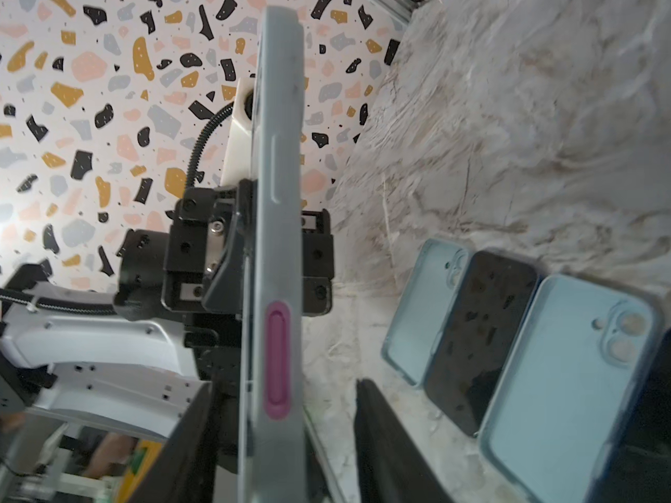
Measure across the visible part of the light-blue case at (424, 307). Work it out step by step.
True span ≈ 15.1 cm
Endpoints: (399, 372), (450, 241)
Span in the image = √((450 − 399)² + (372 − 241)²) = 141 px
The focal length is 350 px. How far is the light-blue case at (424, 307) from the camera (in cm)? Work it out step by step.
Distance = focal length × true span ÷ span in the image = 350 × 15.1 ÷ 141 = 37.5 cm
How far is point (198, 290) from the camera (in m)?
0.210
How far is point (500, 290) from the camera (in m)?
0.317
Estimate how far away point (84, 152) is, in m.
0.697
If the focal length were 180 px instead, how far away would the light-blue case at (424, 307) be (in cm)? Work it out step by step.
Distance = focal length × true span ÷ span in the image = 180 × 15.1 ÷ 141 = 19.3 cm
